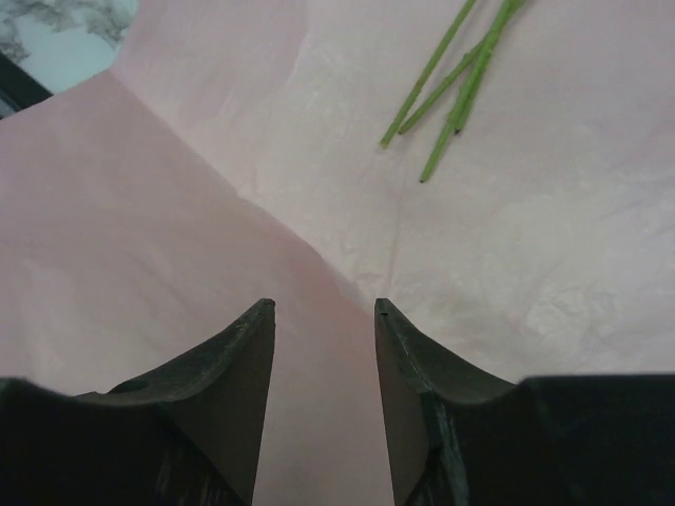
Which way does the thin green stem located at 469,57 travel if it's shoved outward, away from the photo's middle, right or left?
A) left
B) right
B
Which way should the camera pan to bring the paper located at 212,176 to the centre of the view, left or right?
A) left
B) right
A
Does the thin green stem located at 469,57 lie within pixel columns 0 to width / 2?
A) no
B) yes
A
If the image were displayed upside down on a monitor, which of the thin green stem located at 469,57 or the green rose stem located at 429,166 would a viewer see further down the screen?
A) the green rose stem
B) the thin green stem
B
